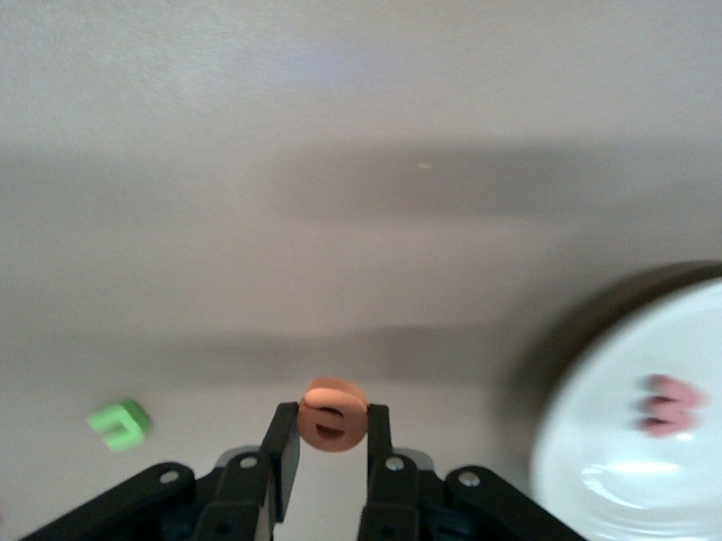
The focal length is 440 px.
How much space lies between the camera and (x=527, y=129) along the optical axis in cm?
18.7

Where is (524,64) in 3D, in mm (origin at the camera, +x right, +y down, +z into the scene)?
(66, -85, 178)

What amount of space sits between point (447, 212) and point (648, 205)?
0.304ft

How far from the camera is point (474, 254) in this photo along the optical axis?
207 millimetres

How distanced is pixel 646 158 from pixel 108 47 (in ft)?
0.762

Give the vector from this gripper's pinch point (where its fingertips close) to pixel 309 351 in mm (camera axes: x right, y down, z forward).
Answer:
(-17, -19, 60)

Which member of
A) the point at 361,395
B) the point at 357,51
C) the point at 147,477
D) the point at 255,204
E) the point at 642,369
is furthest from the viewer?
the point at 642,369

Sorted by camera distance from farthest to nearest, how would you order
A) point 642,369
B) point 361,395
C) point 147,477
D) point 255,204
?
point 642,369 > point 255,204 > point 361,395 > point 147,477

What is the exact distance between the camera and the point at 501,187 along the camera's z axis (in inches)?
7.70

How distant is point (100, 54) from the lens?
0.573ft

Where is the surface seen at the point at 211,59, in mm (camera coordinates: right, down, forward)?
(-62, -87, 176)

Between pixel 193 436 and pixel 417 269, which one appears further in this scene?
pixel 193 436

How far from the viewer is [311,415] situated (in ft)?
0.484

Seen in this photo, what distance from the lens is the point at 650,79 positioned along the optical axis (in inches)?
7.10

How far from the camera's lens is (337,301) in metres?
0.214

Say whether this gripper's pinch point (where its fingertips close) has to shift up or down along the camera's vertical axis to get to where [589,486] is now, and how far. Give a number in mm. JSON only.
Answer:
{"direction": "down", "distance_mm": 64}

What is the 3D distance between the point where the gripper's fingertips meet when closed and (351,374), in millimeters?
66

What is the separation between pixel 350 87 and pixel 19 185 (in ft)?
0.502

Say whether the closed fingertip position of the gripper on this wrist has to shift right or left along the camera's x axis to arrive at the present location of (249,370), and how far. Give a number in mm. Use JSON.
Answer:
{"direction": "left", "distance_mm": 49}

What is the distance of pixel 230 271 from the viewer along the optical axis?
208mm

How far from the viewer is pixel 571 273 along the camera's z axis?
0.210 metres

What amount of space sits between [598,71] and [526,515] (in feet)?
0.563

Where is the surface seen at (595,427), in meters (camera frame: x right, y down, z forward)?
(0.126, 0.085, 0.236)

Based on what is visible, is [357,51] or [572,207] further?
[572,207]

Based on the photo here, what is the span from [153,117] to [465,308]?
0.165 m

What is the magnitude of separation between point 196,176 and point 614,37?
18.3 centimetres
